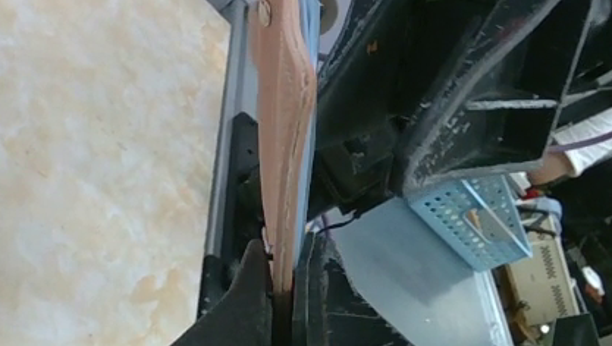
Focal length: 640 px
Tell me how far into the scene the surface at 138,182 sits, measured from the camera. 0.429 metres.
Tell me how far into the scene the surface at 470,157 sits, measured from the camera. 0.215 metres.
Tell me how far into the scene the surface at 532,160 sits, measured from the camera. 0.224 metres.
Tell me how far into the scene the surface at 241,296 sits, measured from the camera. 0.107 metres.
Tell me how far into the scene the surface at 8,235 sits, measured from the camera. 0.322 metres.
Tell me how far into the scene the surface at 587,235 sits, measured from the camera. 5.538 metres.
